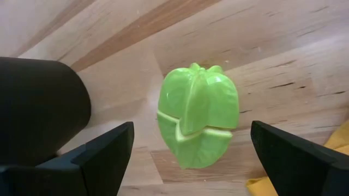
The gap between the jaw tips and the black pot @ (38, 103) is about 115 millimetres.
